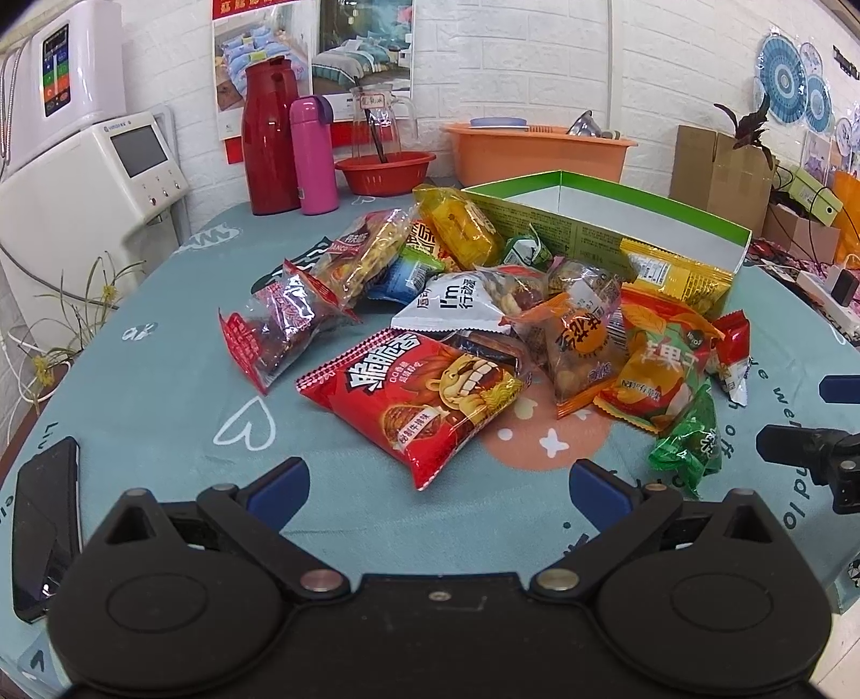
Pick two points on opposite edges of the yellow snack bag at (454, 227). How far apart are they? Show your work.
Physical size ≈ 4.5 cm
Edges: (439, 239), (479, 209)
Size in pixels = sqrt((479 - 439)^2 + (239 - 209)^2) = 50 px
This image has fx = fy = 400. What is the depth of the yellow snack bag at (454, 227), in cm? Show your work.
Depth = focal length * physical size / size in pixels = 400 * 4.5 / 50 = 36.0 cm
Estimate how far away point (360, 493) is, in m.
0.191
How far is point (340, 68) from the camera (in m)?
0.584
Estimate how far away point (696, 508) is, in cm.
7.8
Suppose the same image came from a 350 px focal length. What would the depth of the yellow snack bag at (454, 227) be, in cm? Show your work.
Depth = focal length * physical size / size in pixels = 350 * 4.5 / 50 = 31.5 cm
